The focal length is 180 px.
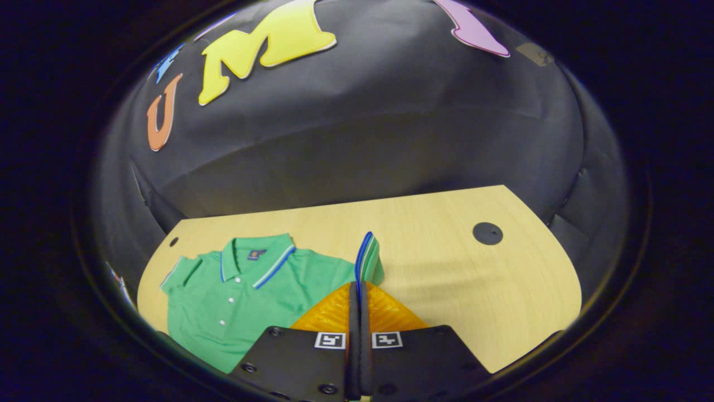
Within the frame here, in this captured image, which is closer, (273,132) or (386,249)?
(386,249)

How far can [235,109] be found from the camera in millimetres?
239

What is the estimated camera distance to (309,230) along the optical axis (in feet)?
1.04

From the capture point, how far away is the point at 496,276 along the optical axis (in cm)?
16.0

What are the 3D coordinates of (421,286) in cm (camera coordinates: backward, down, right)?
(-18.4, 10.9, 7.6)

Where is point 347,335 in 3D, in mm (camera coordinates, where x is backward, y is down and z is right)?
(-63, 69, -5)

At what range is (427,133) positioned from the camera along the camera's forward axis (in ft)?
0.89

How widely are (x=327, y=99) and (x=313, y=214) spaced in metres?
0.25

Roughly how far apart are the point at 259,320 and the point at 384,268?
186 millimetres

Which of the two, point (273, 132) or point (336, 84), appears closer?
point (336, 84)

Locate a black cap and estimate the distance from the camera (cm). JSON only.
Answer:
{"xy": [487, 233], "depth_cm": 22.6}

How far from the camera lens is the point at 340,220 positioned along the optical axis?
0.33 meters

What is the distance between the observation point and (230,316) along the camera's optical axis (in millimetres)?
156

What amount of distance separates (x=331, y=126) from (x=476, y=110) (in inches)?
10.37

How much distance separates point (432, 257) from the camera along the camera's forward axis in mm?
218

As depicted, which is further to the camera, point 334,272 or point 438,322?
point 334,272

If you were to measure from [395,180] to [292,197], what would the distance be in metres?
0.22

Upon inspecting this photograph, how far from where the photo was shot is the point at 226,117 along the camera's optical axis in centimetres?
24.7
